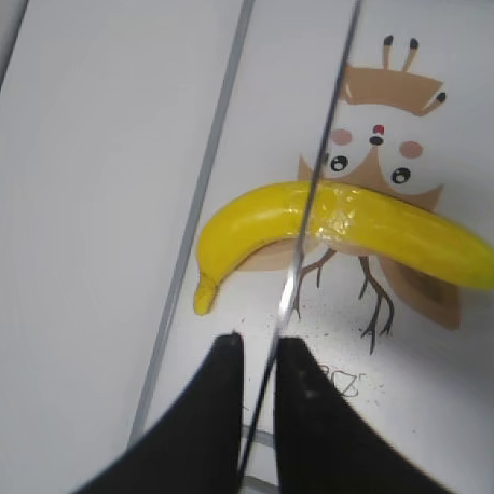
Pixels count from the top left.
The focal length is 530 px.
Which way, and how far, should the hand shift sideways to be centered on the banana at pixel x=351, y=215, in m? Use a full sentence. The left/right displacement of the banana at pixel x=351, y=215 relative to the tool tip is 0.054 m right.
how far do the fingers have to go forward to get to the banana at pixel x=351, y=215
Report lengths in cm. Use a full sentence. The along-axis distance from the fingertips to the banana at pixel x=351, y=215 works out to 18.2 cm.
